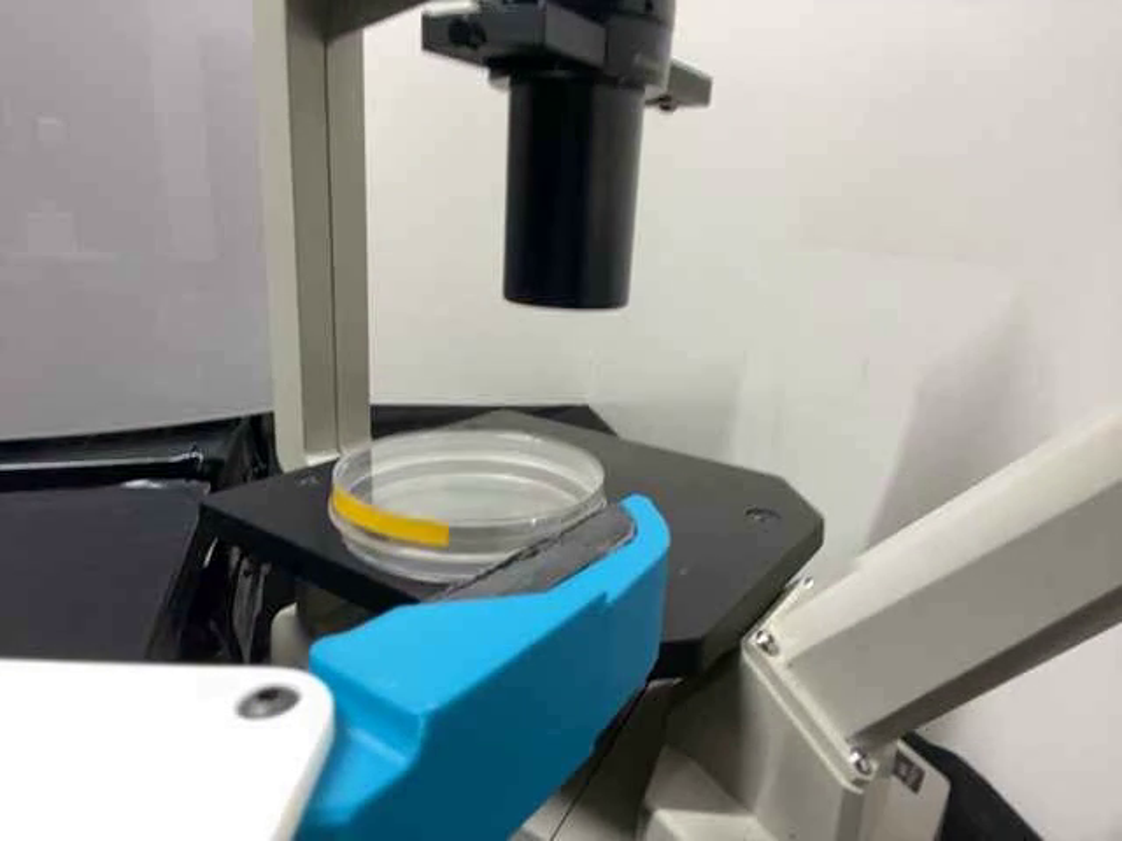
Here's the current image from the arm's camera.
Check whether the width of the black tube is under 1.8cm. no
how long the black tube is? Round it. ~7cm
